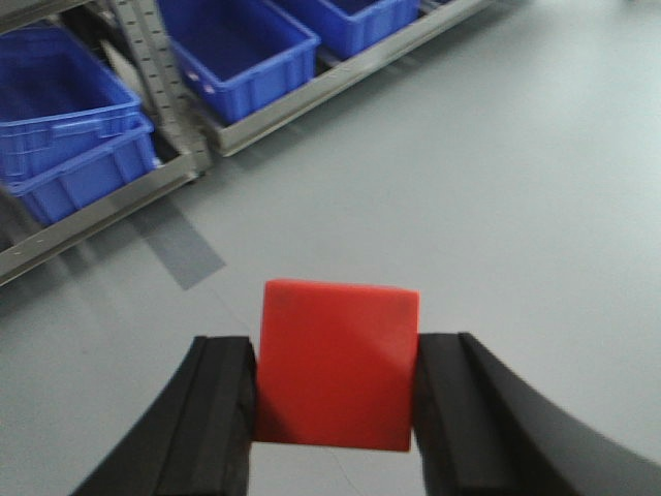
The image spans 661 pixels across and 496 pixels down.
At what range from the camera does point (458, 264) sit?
1.347m

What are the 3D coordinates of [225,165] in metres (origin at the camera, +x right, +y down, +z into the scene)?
(-0.357, -0.219, 1.710)

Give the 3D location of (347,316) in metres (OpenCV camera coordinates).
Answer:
(0.004, 0.021, 0.122)

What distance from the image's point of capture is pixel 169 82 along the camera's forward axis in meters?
1.424

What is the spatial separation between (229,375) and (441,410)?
4.5cm

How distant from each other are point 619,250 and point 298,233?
0.849 meters

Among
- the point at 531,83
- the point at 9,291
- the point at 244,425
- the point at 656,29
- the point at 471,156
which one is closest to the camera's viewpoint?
the point at 244,425

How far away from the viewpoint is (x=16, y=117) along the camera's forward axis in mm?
1382

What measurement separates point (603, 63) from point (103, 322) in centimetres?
189.8

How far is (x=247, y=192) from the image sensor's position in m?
1.611

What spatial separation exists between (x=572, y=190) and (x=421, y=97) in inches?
25.64

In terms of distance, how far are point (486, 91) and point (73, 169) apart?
138.6 centimetres

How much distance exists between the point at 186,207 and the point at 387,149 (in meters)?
0.678

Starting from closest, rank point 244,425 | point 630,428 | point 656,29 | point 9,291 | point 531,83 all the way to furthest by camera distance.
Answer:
point 244,425 < point 630,428 < point 9,291 < point 531,83 < point 656,29

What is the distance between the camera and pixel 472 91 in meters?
1.864

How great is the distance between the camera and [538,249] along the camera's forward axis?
1.350m

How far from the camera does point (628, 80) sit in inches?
71.25

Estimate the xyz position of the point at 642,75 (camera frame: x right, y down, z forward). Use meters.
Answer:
(1.100, -0.550, 1.818)

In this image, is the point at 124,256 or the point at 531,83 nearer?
the point at 124,256

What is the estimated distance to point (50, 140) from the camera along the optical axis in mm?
1149

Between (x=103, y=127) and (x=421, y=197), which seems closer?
(x=103, y=127)

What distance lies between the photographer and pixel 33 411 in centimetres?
118.8

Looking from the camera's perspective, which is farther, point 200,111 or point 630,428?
point 200,111
